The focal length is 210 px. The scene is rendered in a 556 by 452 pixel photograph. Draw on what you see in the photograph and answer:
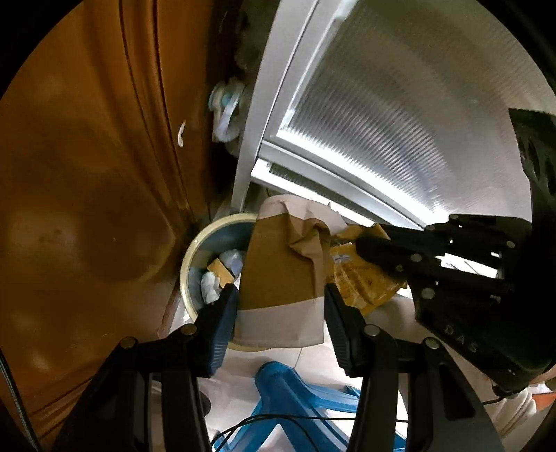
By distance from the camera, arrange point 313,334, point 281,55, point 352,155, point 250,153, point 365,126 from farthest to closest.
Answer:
point 250,153, point 352,155, point 365,126, point 281,55, point 313,334

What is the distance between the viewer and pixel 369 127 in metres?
0.159

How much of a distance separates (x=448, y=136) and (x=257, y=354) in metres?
0.606

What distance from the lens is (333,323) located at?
86 millimetres

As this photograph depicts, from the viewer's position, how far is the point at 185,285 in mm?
316

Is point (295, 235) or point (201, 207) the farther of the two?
point (201, 207)

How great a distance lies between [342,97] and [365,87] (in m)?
0.022

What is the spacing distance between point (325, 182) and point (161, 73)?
0.630 ft

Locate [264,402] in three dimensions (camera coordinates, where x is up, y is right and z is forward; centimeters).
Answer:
(-40.2, -2.9, 39.9)

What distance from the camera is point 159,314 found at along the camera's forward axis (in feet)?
1.090

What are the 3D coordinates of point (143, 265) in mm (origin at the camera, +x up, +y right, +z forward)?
(-35, -153, 209)

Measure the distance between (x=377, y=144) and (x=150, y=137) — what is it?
0.628 ft

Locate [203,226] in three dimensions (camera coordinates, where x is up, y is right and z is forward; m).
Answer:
(0.017, -0.154, 0.434)

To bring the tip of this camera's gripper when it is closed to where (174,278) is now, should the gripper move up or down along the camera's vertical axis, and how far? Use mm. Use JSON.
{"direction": "down", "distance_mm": 47}

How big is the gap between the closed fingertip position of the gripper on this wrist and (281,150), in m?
0.144

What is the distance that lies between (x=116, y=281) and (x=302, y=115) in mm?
227

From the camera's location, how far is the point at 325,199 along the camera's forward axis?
0.244 metres

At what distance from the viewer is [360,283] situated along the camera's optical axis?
0.125 m

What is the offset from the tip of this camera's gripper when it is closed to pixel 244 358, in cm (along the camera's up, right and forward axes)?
(-29.9, -8.9, 37.7)

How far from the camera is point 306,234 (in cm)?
10.5

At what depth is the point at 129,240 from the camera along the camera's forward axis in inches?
6.20

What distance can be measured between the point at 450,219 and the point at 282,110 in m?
0.162

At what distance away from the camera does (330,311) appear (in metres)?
0.092

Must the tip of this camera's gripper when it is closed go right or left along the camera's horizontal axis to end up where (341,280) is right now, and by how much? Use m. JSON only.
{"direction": "right", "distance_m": 0.041}

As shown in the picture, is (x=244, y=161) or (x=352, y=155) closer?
(x=352, y=155)

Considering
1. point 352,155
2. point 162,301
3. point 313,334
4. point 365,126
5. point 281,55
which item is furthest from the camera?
point 162,301

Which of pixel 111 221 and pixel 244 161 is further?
pixel 244 161
